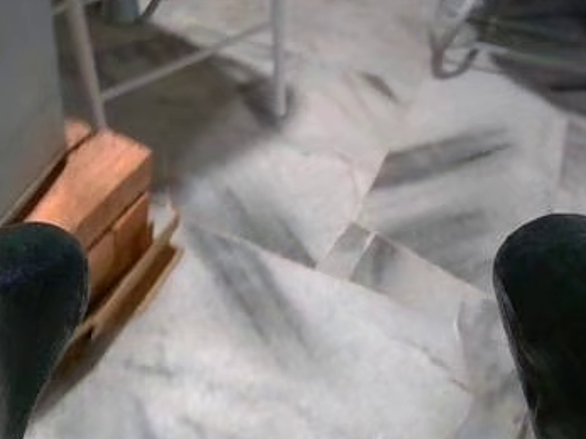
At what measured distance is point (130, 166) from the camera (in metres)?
0.884

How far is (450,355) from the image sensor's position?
1.010 metres

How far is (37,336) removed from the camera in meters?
0.083

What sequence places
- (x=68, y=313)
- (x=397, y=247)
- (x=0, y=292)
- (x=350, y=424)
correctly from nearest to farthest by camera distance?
1. (x=0, y=292)
2. (x=68, y=313)
3. (x=350, y=424)
4. (x=397, y=247)

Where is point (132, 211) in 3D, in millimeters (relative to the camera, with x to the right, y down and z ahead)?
(-221, -10, 918)

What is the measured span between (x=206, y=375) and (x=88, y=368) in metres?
0.158

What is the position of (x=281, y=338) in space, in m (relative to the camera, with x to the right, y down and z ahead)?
(-0.019, 0.170, 0.972)

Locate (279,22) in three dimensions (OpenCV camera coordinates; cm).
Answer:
(-2.6, -34.5, 120.0)

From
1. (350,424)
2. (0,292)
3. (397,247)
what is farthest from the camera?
(397,247)

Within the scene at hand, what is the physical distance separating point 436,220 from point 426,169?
0.412 feet

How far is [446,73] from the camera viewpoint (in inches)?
59.26

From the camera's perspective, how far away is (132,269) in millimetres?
931

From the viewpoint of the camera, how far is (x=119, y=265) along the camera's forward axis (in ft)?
3.060

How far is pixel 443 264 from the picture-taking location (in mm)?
1130

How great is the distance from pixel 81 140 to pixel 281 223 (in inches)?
14.35

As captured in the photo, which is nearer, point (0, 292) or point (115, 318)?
point (0, 292)

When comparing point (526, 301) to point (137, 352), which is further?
point (137, 352)

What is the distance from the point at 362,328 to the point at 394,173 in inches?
13.97

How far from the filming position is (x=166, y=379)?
2.940 feet

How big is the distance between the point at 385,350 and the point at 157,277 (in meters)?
0.348

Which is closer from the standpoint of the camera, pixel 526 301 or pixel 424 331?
pixel 526 301

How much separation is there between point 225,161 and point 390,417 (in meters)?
0.520

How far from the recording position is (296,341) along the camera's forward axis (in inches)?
38.30
